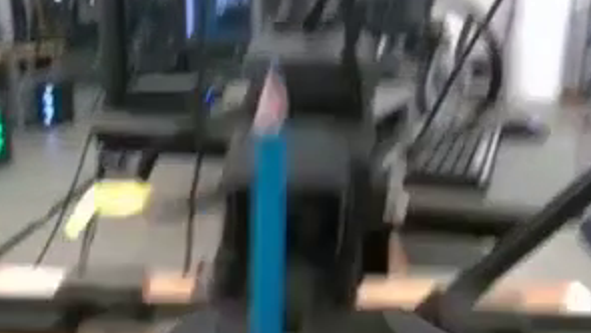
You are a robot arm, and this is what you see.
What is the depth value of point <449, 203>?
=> About 88.1 cm
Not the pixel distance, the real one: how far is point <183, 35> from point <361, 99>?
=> About 75.6 cm
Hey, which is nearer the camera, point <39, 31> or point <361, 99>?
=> Point <361, 99>
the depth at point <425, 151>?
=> About 104.6 cm
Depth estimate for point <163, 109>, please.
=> About 107.9 cm
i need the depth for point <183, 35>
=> About 101.3 cm
